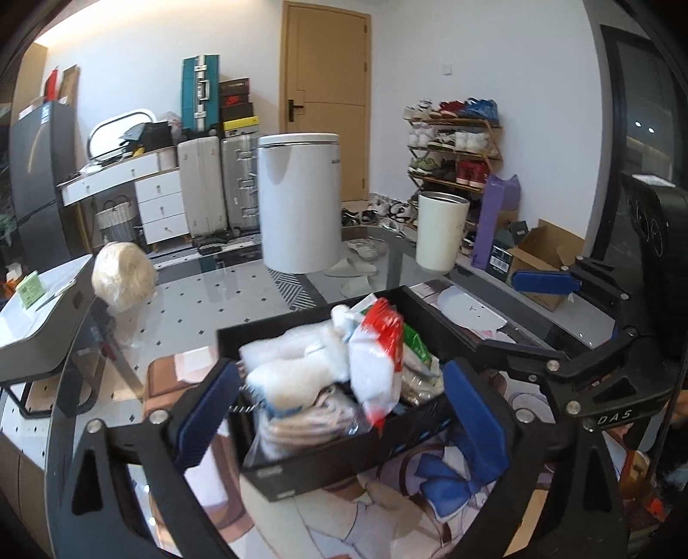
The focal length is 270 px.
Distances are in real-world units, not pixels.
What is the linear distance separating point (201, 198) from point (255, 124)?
0.657 m

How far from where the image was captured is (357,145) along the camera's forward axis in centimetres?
241.1

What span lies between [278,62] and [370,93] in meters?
0.990

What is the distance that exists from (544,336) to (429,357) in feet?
0.836

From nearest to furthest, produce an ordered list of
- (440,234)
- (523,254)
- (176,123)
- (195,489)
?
(195,489) < (440,234) < (523,254) < (176,123)

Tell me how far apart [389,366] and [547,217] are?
164.7 cm

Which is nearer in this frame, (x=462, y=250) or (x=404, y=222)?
(x=462, y=250)

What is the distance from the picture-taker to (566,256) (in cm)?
96.4

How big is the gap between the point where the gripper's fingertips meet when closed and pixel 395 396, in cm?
3.6

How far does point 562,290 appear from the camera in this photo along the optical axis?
154mm

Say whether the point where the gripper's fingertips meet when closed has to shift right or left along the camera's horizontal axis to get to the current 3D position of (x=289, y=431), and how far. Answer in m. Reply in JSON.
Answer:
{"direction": "left", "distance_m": 0.027}

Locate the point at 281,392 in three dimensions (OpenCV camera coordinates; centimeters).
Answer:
(-3.2, 5.6, 13.0)

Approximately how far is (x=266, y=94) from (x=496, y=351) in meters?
2.461

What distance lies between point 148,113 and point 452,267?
2.327 m

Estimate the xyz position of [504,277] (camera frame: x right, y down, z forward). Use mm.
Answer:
(906, -50, 1283)

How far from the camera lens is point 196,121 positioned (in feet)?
4.340

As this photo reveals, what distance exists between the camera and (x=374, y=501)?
13.9cm

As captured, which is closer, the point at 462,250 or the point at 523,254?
the point at 523,254

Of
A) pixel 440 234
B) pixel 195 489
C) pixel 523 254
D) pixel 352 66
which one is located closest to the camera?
pixel 195 489

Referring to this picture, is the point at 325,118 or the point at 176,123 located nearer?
the point at 176,123

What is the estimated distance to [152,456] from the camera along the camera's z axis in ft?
0.163

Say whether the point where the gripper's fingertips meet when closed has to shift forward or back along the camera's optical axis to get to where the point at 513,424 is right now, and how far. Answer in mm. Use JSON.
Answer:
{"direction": "back", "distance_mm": 73}

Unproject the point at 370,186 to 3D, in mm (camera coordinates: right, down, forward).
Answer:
(294, -1056, 2669)

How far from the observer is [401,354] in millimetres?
133

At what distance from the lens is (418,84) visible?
165.0cm

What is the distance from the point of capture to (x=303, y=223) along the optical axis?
0.399 meters

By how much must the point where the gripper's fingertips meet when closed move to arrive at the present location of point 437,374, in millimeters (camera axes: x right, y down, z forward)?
(70, 30, 48)
